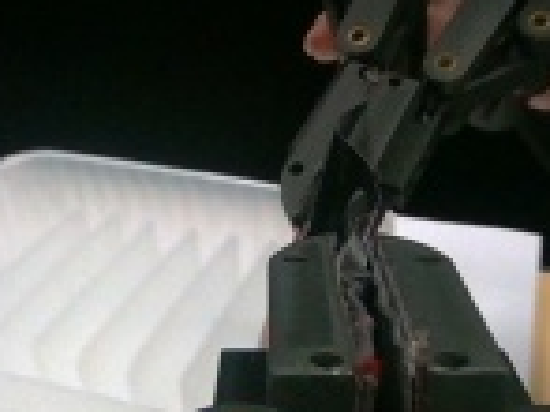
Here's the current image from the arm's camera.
Pixel (24,353) is less than 70 centimetres from camera, true? Answer yes or no. yes
Pixel (91,16) vs pixel (514,260): is the first one farther from the camera? Answer yes or no. yes
For pixel (420,121) and pixel (95,54), which is farther from the camera? pixel (95,54)
How far is pixel (506,91) from me, looking through this camera? No need to be exact. 18 centimetres
What depth does the camera see pixel (159,95) at? No need to be exact. 128 centimetres
